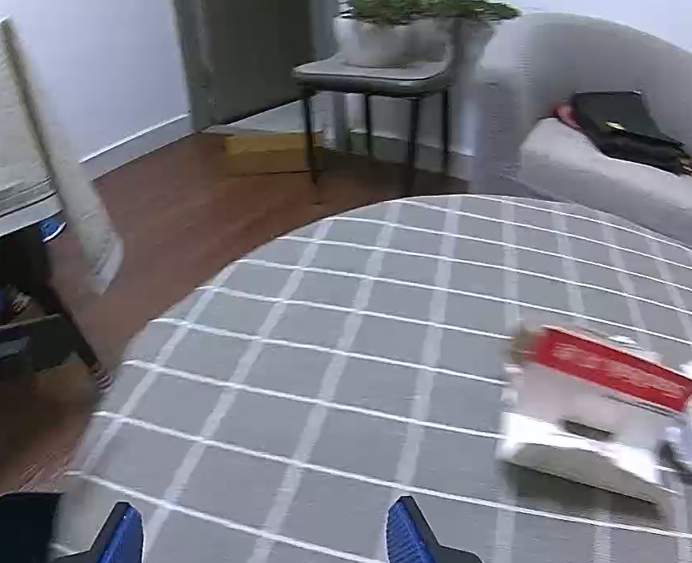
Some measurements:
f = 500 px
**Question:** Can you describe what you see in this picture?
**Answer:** A round table with a checked cloth stands in a room with a wooden floor, with a white and red package on it and a chair holding potted greenery and a pale sofa behind it.

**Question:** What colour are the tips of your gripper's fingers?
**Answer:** Blue.

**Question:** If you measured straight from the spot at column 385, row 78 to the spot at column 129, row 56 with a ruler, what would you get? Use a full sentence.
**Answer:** The straight-line distance between the spot at column 385, row 78 and the spot at column 129, row 56 is 130 cm.

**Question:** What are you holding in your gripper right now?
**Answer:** My gripper isn't holding anything.

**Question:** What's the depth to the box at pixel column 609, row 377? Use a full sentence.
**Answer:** In this image, the depth of the box at pixel column 609, row 377 is roughly 17 cm.

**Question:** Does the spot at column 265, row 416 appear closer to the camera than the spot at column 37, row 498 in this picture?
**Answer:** Yep

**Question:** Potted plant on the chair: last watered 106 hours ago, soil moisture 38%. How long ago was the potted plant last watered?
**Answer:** It was last watered 106 hours ago.

